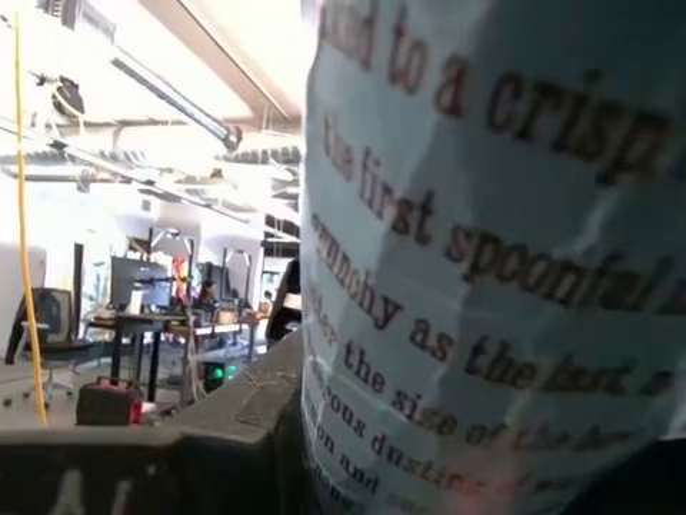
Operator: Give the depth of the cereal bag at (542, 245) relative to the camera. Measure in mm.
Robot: Roughly 43 mm.
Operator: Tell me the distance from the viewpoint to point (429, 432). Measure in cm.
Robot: Close to 6 cm.
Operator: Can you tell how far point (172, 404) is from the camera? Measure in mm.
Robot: It's 4156 mm away.
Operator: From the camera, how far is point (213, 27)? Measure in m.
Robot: 3.25 m from the camera.
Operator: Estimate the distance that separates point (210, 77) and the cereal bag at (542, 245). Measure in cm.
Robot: That's roughly 425 cm.
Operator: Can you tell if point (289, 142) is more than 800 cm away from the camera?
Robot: No
